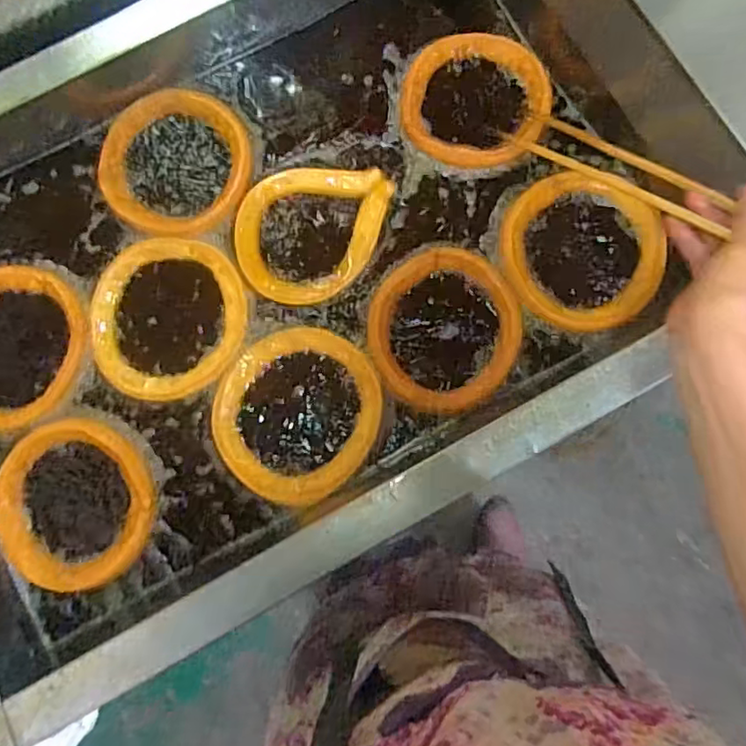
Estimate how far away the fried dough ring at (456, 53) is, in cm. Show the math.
Edges: (398, 101), (553, 101)
True span: about 17.0 cm
Apparent span = 553 - 398 = 155 px
Focal length: about 600 px
Depth = focal length * true span / apparent span = 600 * 17.0 / 155 = 65.8 cm
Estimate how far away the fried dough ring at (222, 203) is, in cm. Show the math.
Edges: (97, 165), (253, 165)
True span: about 17.0 cm
Apparent span = 253 - 97 = 156 px
Depth = focal length * true span / apparent span = 600 * 17.0 / 156 = 65.4 cm
